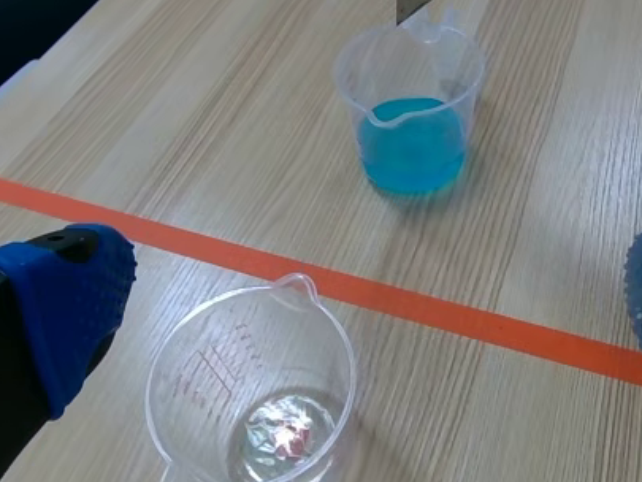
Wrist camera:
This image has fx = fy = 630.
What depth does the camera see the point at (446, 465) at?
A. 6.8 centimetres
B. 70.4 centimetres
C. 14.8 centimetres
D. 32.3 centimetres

D.

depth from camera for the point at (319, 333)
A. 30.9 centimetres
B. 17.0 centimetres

A.

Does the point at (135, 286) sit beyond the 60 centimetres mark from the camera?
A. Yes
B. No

B.

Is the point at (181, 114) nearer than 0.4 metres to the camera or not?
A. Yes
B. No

B.

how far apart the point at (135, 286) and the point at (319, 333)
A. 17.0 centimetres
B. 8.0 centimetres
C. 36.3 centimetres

A.

